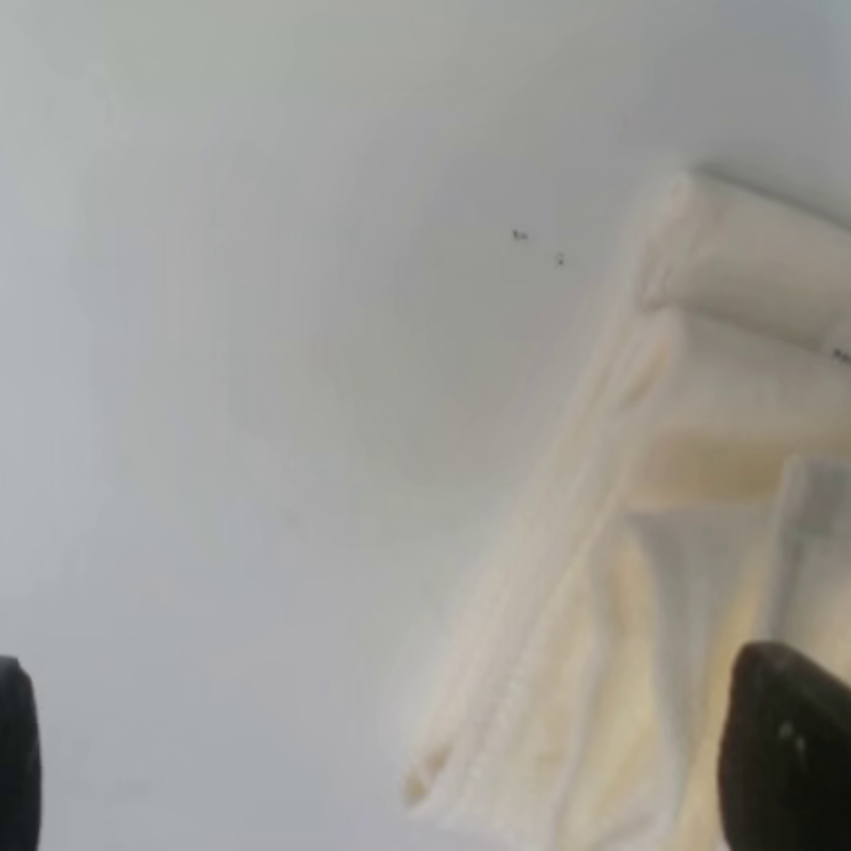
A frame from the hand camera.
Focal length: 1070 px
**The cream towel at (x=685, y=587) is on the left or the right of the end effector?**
right

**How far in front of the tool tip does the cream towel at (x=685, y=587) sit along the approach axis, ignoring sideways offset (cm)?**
7.5

